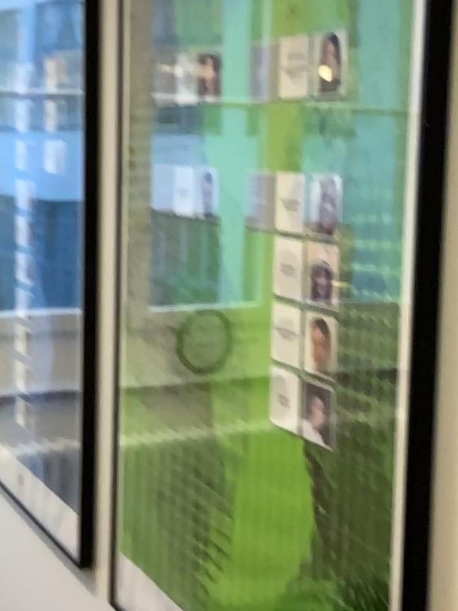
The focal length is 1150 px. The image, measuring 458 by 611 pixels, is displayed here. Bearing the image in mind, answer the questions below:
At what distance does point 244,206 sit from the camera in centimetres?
154

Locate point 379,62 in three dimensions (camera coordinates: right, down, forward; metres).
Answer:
(0.16, -0.26, 1.23)

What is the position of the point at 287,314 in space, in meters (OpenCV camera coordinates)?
(0.07, 0.01, 1.43)

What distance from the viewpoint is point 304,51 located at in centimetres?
138

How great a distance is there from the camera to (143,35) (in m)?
1.84

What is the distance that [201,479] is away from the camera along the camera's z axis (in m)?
1.71

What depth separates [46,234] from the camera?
93.3 inches

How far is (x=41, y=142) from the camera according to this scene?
238 cm

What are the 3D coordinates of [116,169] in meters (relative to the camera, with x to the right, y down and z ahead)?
(-0.19, -0.23, 1.91)

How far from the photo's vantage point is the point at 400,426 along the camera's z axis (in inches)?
48.4

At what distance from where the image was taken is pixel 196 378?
67.3 inches

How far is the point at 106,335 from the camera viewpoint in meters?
1.98
